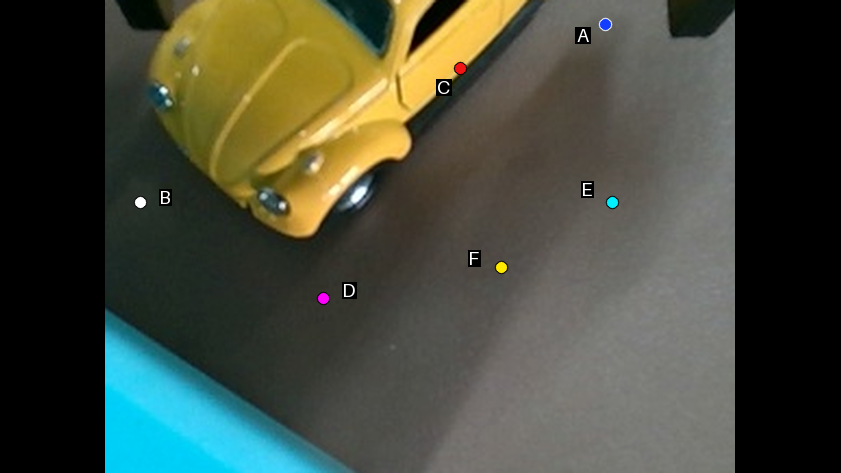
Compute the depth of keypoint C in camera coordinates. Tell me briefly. Close to 0.166 m.
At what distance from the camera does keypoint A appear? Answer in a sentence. Its depth is about 0.177 m.
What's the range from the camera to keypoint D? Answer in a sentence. The camera is 0.167 m from keypoint D.
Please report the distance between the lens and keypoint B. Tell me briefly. Maybe 0.172 m.
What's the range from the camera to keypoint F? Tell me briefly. 0.167 m or so.
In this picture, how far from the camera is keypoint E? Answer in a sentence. Its depth is about 0.169 m.
